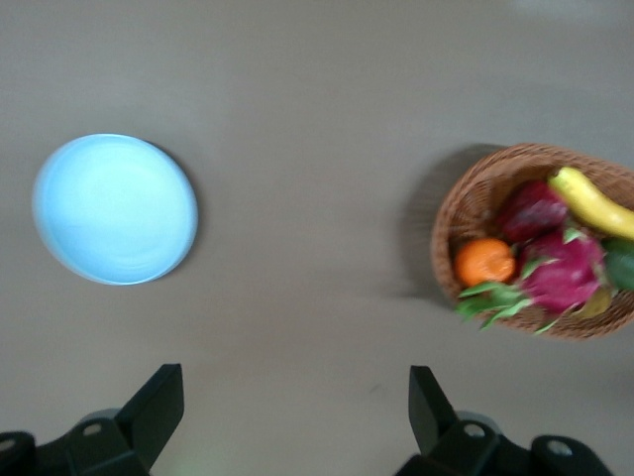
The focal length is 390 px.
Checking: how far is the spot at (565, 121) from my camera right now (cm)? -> about 53.2 cm
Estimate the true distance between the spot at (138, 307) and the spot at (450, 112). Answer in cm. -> about 51.7 cm
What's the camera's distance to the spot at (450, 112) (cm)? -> about 51.9 cm
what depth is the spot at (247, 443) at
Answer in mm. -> about 611 mm
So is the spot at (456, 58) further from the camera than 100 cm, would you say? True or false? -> false
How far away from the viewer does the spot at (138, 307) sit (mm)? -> about 551 mm
